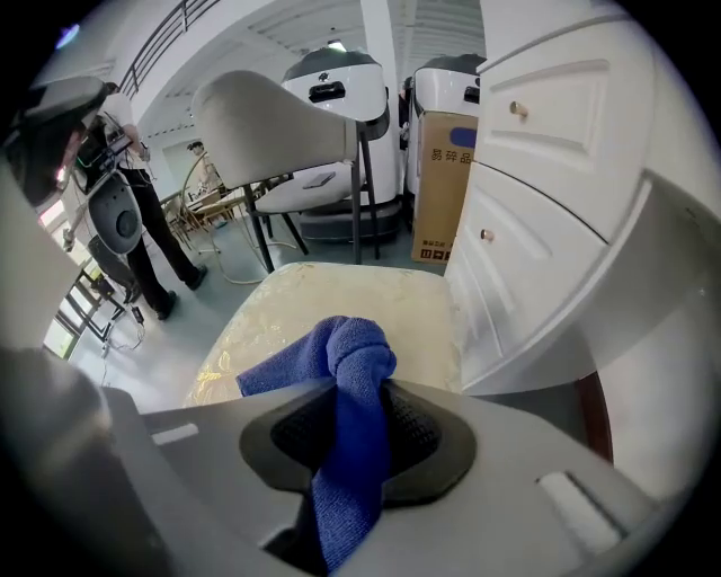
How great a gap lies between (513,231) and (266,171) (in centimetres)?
51.7

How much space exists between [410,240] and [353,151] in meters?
0.729

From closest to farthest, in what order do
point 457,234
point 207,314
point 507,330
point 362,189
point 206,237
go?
point 507,330 < point 457,234 < point 362,189 < point 207,314 < point 206,237

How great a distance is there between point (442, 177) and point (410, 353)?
2.344ft

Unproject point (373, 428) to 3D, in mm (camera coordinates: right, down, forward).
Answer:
(7, 74, 78)

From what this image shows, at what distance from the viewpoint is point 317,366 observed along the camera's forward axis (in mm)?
109

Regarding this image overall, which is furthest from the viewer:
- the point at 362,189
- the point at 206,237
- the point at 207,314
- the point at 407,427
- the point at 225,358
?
the point at 206,237

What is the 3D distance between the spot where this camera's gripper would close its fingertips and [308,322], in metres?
0.066

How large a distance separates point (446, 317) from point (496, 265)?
0.221 meters

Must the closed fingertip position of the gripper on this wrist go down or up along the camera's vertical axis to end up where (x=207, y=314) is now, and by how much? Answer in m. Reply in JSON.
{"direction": "down", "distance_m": 0.076}

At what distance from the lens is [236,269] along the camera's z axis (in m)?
1.047

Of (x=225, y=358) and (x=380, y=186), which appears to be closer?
(x=225, y=358)

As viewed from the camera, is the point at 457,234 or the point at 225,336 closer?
the point at 225,336

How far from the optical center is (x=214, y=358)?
133 mm

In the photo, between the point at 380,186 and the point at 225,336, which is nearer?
the point at 225,336

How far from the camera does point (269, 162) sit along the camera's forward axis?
30.9 centimetres

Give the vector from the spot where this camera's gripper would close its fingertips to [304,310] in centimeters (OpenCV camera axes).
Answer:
(-4.8, -3.5, 5.6)

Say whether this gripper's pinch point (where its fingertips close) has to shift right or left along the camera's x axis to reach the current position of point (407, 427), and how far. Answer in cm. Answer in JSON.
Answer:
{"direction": "right", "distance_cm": 3.1}

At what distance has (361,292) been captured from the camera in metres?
0.172

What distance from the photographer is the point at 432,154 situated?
0.505 meters

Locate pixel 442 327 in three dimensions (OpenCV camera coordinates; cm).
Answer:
(7.0, 3.0, 13.6)

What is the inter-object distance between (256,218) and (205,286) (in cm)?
80.2

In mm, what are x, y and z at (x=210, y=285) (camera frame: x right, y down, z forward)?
(-1055, -48, 971)

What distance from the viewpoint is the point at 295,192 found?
0.531m

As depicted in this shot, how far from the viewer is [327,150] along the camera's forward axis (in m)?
0.333

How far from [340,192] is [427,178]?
36.3cm

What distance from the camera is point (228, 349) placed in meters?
0.139
